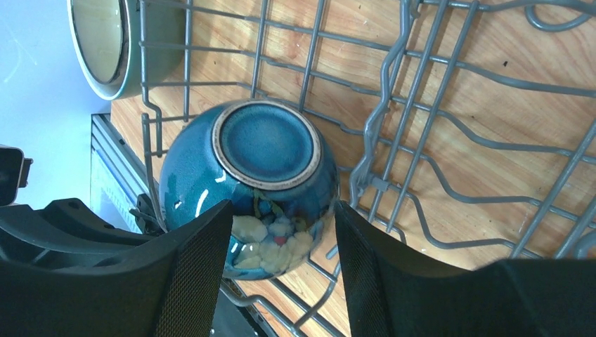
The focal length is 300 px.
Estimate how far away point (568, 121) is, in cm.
14.8
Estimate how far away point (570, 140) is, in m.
0.149
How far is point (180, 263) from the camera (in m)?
0.080
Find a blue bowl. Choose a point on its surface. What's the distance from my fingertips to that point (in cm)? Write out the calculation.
Where the fingertips would meet: pixel (283, 206), depth ~ 14.9 cm
Blue bowl: pixel (249, 157), depth ~ 15.7 cm
Forward = object depth - fingertip depth = 15.7 - 14.9 = 0.8 cm
Right of the fingertips ~ -1.8 cm
Down from the fingertips ~ -2.4 cm
Distance = sqrt(forward**2 + right**2 + down**2) = sqrt(0.8**2 + (-1.8)**2 + (-2.4)**2) = 3.1 cm
